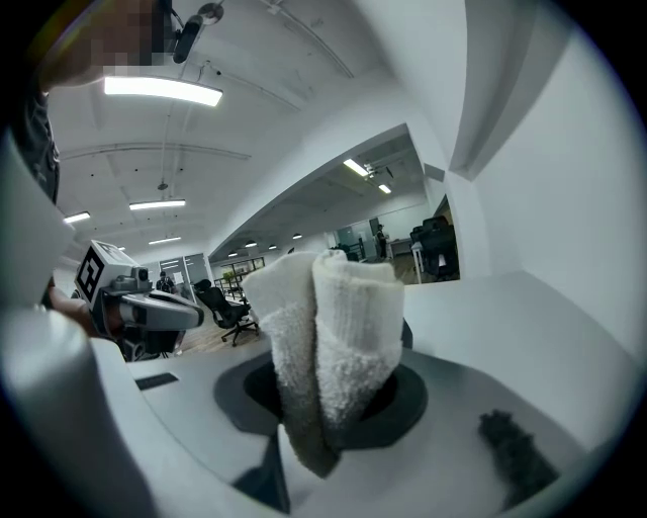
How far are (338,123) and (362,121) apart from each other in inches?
13.45

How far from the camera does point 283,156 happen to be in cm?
219.7

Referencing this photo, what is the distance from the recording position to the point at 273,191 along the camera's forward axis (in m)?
2.483

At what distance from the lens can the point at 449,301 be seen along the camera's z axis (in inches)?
18.80

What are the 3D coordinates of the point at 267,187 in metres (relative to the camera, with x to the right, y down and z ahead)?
(-1.093, -1.374, 2.571)

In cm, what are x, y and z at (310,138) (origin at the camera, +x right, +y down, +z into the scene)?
(-21.8, -176.3, 182.3)

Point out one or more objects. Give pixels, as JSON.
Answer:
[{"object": "cloth", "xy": [333, 333]}]

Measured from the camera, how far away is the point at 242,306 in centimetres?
215.5

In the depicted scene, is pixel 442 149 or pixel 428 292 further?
pixel 442 149

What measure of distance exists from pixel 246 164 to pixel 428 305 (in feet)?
13.073

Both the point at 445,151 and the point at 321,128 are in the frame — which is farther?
the point at 321,128

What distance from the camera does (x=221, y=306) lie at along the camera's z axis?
1888 mm

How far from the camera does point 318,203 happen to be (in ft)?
17.565

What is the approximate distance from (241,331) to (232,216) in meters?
3.072

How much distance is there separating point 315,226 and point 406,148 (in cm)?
372.9

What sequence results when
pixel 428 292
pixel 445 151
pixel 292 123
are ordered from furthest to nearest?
pixel 292 123, pixel 445 151, pixel 428 292

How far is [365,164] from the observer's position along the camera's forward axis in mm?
3248

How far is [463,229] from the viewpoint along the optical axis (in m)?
1.001
